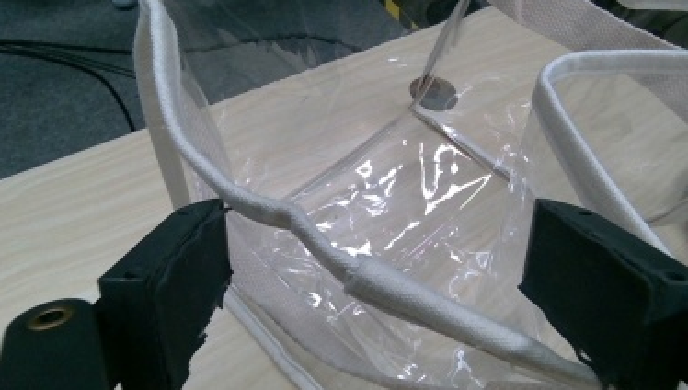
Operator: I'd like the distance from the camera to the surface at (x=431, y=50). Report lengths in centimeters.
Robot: 44.2 centimeters.
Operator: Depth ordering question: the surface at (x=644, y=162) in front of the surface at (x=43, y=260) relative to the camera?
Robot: Nope.
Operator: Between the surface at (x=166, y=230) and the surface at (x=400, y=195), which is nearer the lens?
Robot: The surface at (x=166, y=230).
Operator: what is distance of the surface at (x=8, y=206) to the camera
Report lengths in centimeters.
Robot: 29.3 centimeters.
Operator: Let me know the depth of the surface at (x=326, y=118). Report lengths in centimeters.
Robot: 37.3 centimeters.
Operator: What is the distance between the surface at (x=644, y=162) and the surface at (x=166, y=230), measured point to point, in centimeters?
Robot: 44.8 centimeters.
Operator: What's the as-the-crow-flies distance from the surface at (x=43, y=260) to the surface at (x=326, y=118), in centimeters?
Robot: 24.6 centimeters.
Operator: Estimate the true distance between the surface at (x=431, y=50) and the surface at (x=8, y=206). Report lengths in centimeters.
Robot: 41.2 centimeters.
